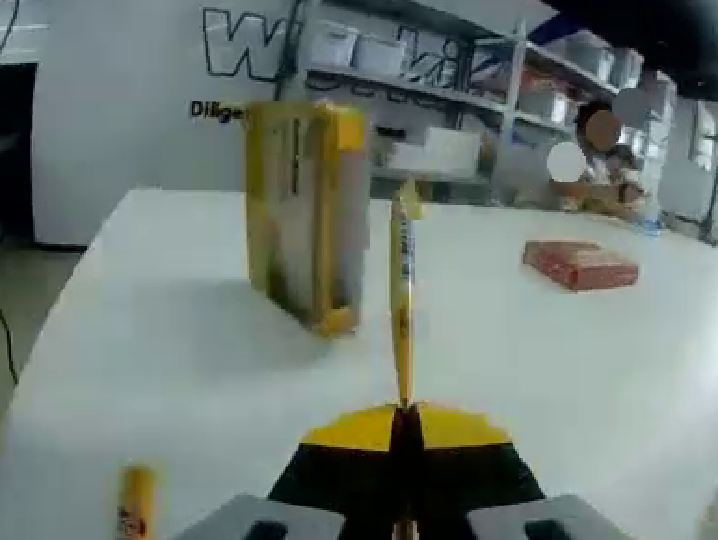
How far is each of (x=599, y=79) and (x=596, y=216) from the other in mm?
2157

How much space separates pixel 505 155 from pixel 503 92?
0.861 m

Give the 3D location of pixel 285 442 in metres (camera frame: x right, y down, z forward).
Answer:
(-0.060, 0.134, 0.285)

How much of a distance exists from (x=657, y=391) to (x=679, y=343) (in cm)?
19.4

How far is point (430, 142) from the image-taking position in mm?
2476

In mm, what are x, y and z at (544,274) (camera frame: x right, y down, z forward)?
(367, 15, 730)

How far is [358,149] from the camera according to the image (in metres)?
0.351

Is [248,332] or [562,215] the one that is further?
[562,215]

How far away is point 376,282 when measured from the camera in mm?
607

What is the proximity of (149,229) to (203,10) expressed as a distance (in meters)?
2.116

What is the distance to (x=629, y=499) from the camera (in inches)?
8.79

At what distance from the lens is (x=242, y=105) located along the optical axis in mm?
2338

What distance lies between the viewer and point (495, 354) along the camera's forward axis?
0.441 meters

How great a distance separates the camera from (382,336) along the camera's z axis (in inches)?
17.98

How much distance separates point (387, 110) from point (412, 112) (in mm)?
211

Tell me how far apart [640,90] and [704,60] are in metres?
1.099

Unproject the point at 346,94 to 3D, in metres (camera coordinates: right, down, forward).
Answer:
(-0.111, -1.204, 2.546)

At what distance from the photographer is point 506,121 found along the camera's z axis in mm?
2469

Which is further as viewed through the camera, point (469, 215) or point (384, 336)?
point (469, 215)

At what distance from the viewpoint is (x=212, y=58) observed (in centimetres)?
213.8

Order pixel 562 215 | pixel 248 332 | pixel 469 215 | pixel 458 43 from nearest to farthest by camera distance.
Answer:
pixel 248 332, pixel 469 215, pixel 562 215, pixel 458 43

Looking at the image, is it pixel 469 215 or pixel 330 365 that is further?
pixel 469 215

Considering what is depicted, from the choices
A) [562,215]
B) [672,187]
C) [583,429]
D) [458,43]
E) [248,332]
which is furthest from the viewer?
[672,187]
